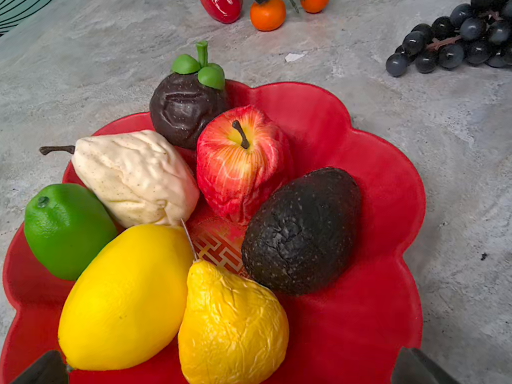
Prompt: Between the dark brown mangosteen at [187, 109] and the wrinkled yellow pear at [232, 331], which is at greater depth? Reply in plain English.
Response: In terms of distance to the camera, between the dark brown mangosteen at [187, 109] and the wrinkled yellow pear at [232, 331] the larger belongs to the dark brown mangosteen.

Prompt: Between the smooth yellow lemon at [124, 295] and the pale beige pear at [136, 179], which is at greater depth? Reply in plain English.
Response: In terms of distance to the camera, between the smooth yellow lemon at [124, 295] and the pale beige pear at [136, 179] the larger belongs to the pale beige pear.

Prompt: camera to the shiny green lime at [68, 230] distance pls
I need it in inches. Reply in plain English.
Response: In this image, the depth of the shiny green lime at [68, 230] is roughly 7.8 in.

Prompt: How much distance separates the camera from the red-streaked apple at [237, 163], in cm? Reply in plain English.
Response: The red-streaked apple at [237, 163] appears at a camera distance of 20.2 cm.

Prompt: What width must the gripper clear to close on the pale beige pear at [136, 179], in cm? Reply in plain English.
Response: Side to side, the width of the pale beige pear at [136, 179] is about 7.8 cm.

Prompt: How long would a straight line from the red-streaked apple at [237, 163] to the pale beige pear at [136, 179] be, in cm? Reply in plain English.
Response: A straight line from the red-streaked apple at [237, 163] to the pale beige pear at [136, 179] would be 6.8 cm long.

